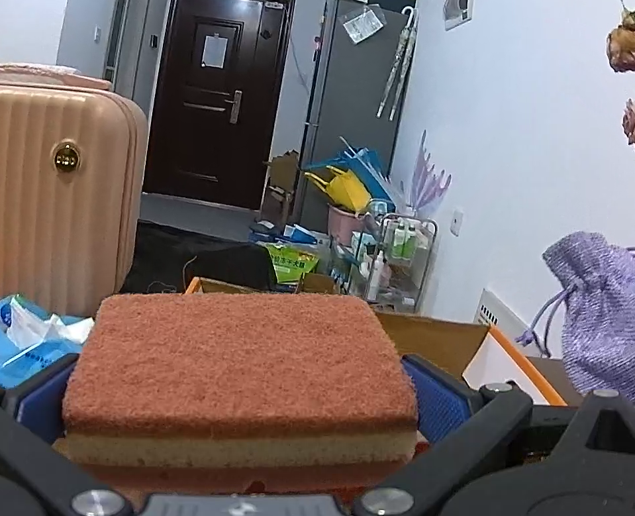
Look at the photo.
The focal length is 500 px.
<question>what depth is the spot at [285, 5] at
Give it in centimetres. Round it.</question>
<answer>427 centimetres</answer>
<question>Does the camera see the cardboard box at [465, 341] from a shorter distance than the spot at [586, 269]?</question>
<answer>no</answer>
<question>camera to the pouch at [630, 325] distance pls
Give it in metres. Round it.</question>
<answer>0.18 metres</answer>
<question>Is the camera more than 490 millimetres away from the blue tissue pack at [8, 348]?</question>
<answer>no</answer>
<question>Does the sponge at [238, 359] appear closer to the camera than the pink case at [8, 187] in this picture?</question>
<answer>yes</answer>
